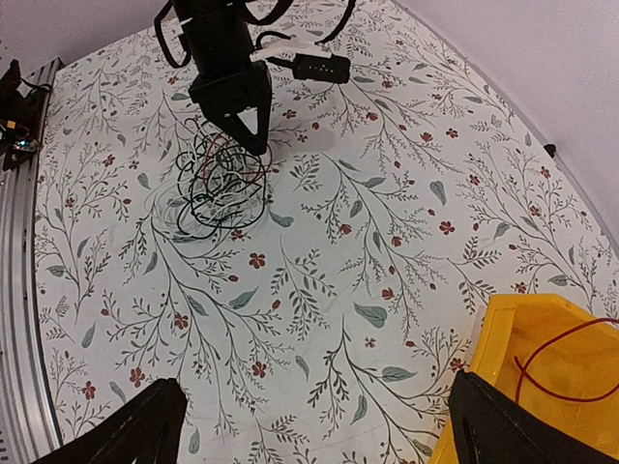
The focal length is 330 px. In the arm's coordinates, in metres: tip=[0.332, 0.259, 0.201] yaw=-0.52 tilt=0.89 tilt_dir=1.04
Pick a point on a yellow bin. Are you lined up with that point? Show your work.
Yellow bin: pixel (578, 366)
Spot straight below the gripper: (312, 387)
Offset right in the image: about 0.291 m
Offset up in the image: about -0.023 m, ignoring height (the point only appears above the landing spot because of the viewpoint)
Image right, in the arm's axes = (cos(yaw), sin(yaw)) = (cos(-0.52), sin(-0.52)) = (0.868, -0.497)
Image up, in the arm's axes = (-sin(yaw), cos(yaw)) = (0.497, 0.868)
Move = offset right * image right + offset up * image up = 0.291 * (0.868, -0.497) + (-0.023) * (0.497, 0.868) = (0.241, -0.165) m
New position = tip + move = (0.332, 0.259) + (0.241, -0.165) = (0.573, 0.094) m
Length of the move = sqrt(0.241^2 + (-0.165)^2) = 0.292 m
Lined up (within 0.02 m)? 0.292 >= 0.02, so no
